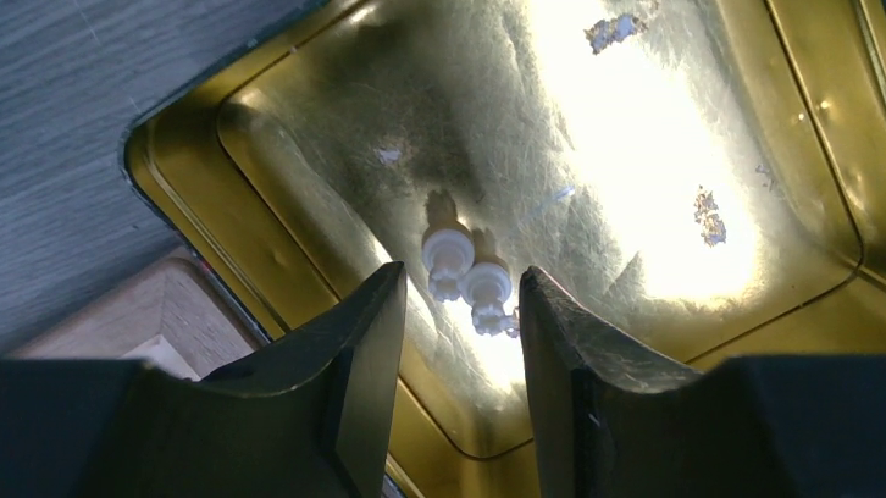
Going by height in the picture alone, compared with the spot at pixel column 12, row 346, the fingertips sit higher.
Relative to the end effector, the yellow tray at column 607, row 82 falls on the right.
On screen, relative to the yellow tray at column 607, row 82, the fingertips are lower.
